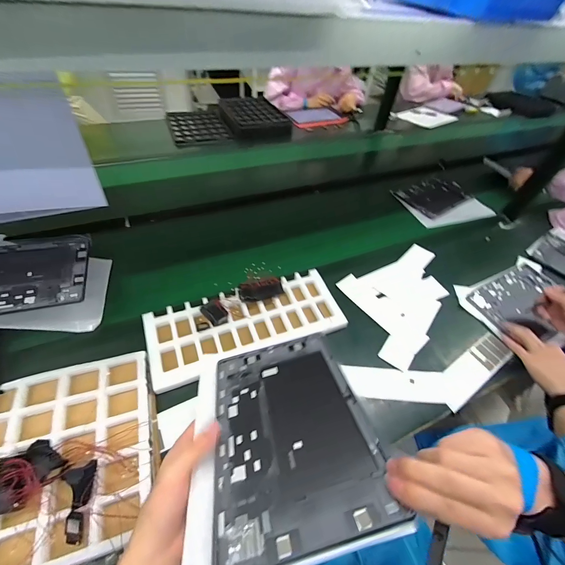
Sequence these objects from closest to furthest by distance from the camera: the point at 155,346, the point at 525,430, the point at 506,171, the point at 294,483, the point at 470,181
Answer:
the point at 294,483 → the point at 155,346 → the point at 525,430 → the point at 506,171 → the point at 470,181

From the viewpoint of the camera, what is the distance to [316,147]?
1298mm

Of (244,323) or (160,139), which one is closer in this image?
(244,323)

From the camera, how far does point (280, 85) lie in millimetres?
1361

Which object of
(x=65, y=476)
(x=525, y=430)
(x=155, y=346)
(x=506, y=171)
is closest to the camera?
(x=65, y=476)

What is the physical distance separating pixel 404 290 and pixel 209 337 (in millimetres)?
454

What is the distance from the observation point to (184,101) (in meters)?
2.24

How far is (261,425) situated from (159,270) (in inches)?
20.96

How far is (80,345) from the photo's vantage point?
1.801 feet

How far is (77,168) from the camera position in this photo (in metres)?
0.60

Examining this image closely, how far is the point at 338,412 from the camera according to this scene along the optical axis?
32.4 centimetres

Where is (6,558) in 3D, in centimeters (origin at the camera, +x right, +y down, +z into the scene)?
(-31.3, 31.4, 32.3)

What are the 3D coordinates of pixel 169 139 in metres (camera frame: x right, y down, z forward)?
(-0.419, -0.528, 1.055)

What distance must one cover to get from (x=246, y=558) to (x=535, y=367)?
57.6 cm

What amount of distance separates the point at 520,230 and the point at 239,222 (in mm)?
880

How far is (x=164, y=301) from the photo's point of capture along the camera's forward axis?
2.421 ft

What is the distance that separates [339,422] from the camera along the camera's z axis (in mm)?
313

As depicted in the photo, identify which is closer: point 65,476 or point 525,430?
point 65,476

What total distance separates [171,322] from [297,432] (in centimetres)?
33.3

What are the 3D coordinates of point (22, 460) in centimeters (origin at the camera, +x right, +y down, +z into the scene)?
(-32.8, 22.5, 36.0)

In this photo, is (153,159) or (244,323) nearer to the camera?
(244,323)

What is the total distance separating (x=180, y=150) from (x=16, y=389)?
89.8 cm

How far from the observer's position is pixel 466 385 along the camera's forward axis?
1.762 ft
